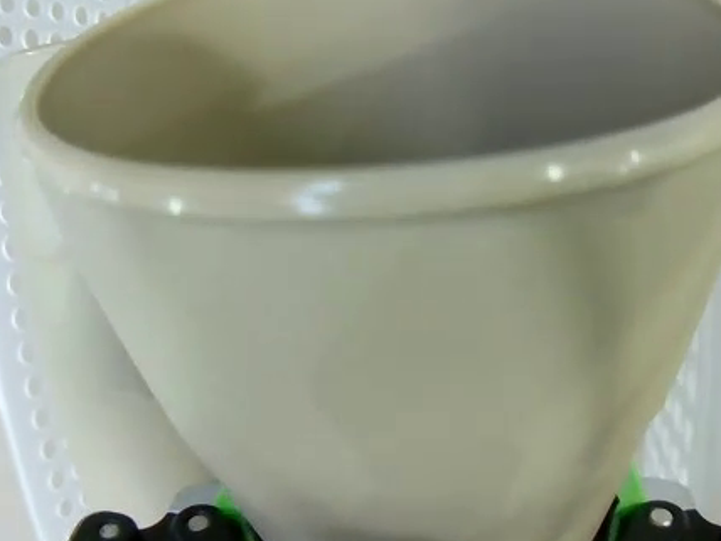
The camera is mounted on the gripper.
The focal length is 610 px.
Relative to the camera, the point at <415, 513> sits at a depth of seven centimetres.
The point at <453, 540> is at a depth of seven centimetres.
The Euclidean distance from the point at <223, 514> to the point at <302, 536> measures three centimetres.
